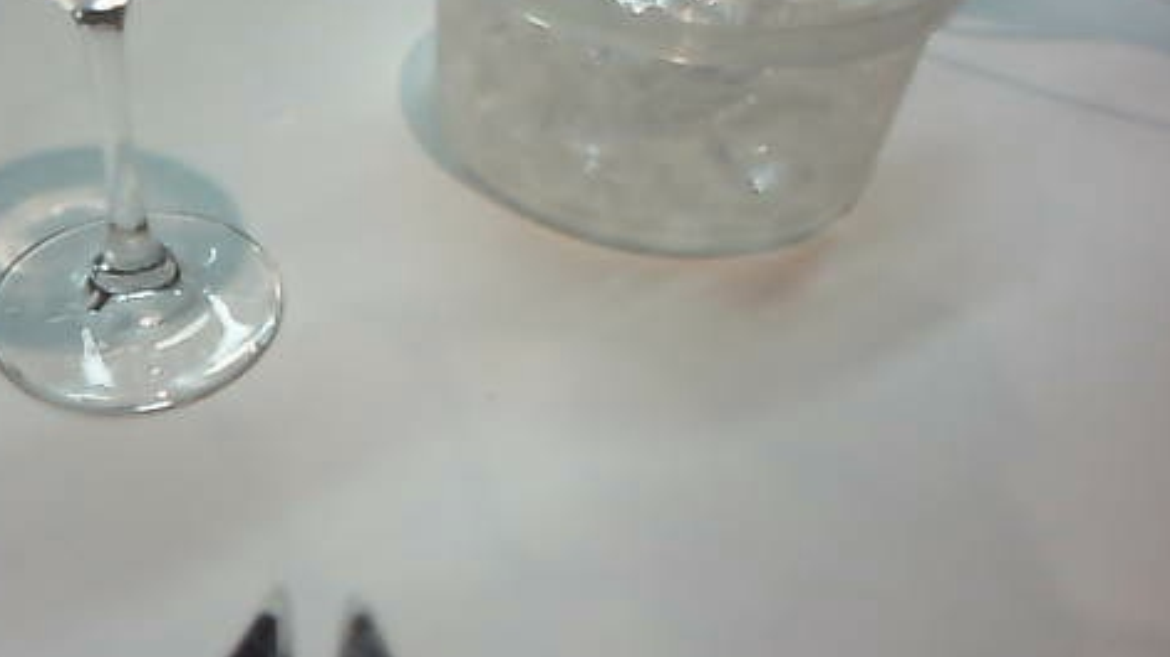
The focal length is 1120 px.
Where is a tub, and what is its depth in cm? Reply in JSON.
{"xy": [692, 43], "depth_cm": 28.0}
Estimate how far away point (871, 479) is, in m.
0.261
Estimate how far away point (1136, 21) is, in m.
0.454
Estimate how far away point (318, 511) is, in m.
0.245
